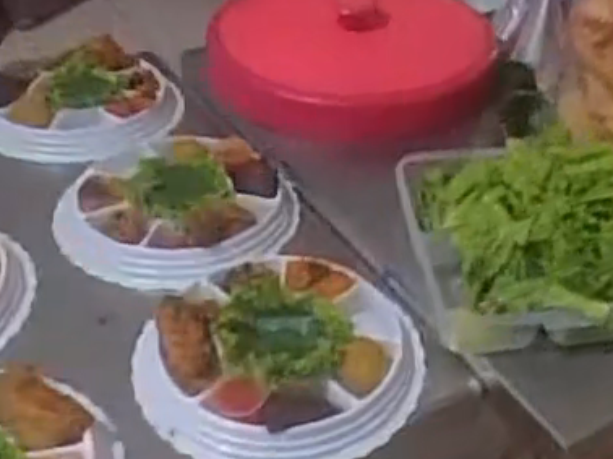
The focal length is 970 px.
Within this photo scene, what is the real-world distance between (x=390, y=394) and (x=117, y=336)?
237 millimetres

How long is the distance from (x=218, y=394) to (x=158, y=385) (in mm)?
60

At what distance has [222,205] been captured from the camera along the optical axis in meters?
0.941

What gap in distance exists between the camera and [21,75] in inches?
46.23

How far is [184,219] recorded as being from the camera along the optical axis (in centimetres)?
92.3

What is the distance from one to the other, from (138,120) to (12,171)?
0.145 metres

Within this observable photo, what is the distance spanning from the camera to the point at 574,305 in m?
0.783

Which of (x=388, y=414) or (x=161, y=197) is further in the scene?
(x=161, y=197)

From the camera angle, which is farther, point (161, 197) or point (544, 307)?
point (161, 197)

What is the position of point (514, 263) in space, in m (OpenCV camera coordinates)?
(0.178, 0.029, 0.824)

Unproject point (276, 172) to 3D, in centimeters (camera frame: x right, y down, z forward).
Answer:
(-3.1, -5.9, 101.4)

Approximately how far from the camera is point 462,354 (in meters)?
0.811

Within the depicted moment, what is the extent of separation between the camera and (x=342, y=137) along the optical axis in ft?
3.315

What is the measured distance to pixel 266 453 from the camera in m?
0.741

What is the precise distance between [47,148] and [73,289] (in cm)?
25.2

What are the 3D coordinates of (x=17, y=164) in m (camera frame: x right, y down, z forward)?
(-0.314, -0.072, 1.076)

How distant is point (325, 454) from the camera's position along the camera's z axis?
2.455ft

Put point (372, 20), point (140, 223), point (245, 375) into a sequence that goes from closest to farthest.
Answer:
point (245, 375)
point (140, 223)
point (372, 20)

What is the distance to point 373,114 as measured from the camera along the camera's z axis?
1.041 metres

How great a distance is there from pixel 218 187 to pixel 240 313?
18.7 centimetres

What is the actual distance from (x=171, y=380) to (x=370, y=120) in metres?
0.386

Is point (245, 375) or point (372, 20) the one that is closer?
point (245, 375)

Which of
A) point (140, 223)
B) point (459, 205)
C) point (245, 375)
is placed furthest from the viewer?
point (140, 223)
